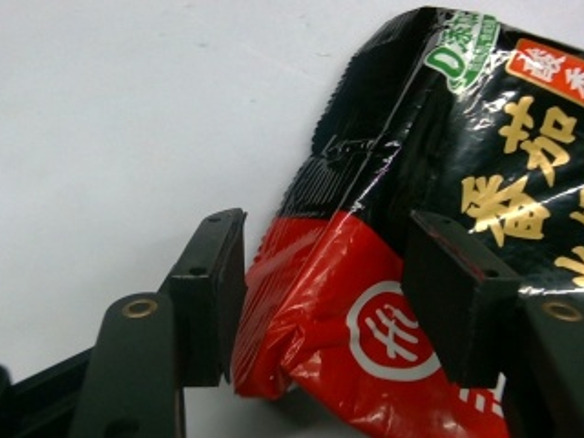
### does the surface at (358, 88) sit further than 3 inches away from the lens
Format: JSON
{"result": true}

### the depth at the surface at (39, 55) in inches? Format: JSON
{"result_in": 6.8}

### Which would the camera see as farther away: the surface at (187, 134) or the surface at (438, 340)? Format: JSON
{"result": "surface at (187, 134)"}

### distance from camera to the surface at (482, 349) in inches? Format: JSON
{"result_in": 2.7}

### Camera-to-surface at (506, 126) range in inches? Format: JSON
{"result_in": 4.8}

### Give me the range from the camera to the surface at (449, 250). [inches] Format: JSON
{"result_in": 3.0}

